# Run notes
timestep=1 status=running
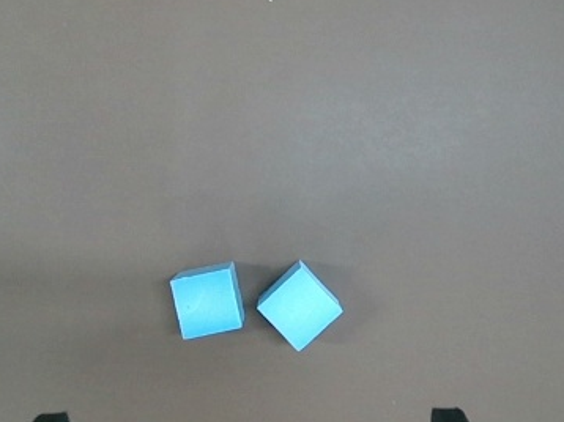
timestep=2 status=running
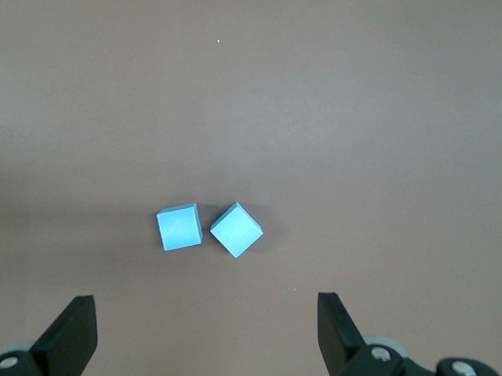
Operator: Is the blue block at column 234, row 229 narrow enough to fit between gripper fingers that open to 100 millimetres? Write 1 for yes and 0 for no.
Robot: 1
